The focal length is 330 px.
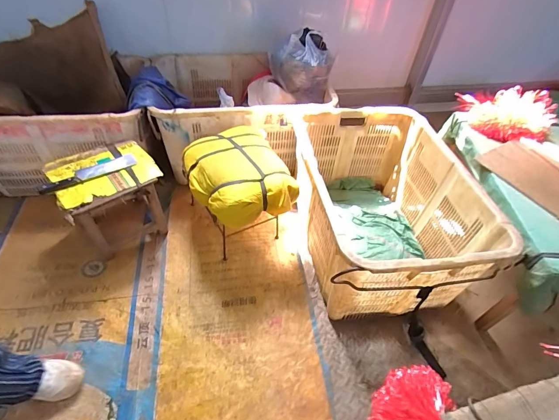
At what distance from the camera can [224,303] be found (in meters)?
0.996

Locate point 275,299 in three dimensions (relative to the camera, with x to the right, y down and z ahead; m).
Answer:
(-0.011, 0.276, 1.015)

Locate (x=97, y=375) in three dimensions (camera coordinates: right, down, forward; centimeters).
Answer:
(-46.5, 42.4, 83.4)

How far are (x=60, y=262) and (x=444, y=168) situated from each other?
4.104 feet

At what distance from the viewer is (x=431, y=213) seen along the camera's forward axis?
3.712ft

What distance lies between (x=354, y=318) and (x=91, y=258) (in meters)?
0.845

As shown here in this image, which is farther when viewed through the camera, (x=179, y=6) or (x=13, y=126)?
(x=179, y=6)

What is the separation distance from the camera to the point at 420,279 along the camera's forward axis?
31.34 inches

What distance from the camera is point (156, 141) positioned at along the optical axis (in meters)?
1.124

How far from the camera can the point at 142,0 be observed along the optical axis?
3.501ft

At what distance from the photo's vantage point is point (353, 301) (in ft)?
2.841

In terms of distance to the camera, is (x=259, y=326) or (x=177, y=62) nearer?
(x=259, y=326)

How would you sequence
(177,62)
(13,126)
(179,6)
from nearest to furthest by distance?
1. (13,126)
2. (179,6)
3. (177,62)

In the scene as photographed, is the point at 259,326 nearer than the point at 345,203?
Yes

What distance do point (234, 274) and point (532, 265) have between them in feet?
2.617

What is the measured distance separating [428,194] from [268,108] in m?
0.620

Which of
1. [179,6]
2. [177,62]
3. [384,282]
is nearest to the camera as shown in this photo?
[384,282]

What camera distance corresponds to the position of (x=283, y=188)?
0.924 metres

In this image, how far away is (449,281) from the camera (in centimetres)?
82.3

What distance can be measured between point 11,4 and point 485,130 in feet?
5.214

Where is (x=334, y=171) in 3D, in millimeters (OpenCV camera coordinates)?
(217, -148, 1307)

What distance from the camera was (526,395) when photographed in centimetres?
58.7

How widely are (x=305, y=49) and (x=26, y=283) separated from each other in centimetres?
115.3
